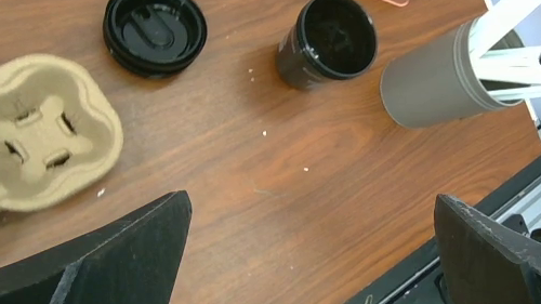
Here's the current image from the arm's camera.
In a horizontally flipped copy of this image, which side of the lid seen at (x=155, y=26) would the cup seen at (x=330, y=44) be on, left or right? left
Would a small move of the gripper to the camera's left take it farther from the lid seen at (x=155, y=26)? no
